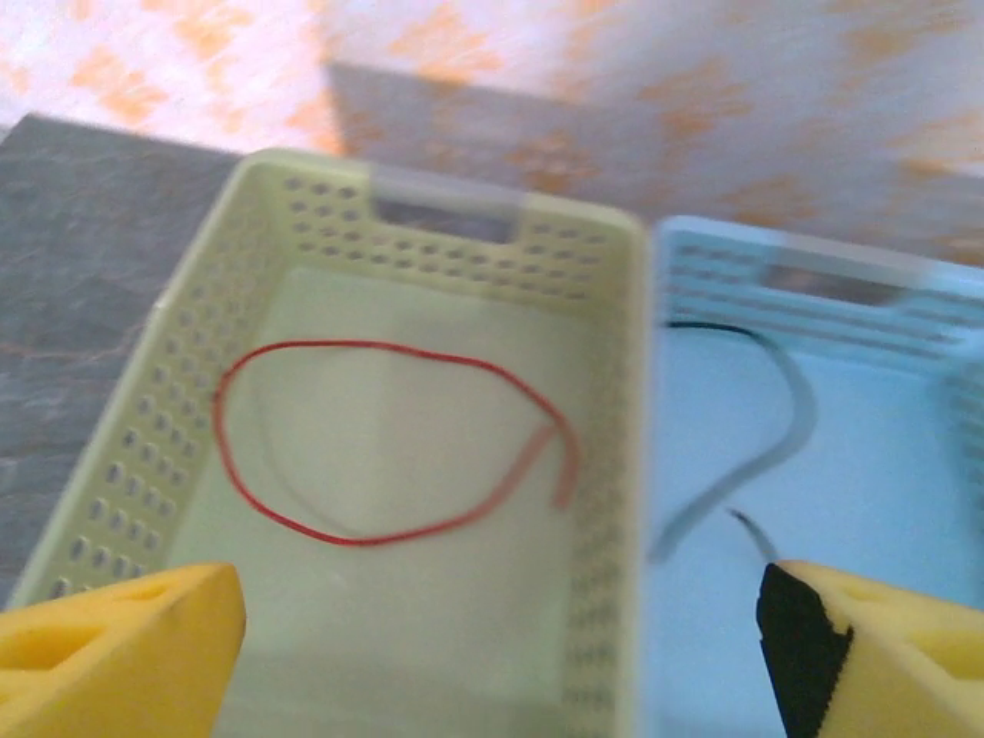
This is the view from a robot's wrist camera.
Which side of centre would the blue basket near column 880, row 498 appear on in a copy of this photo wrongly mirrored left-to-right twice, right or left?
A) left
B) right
B) right
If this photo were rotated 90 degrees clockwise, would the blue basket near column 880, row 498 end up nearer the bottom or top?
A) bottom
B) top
A) bottom
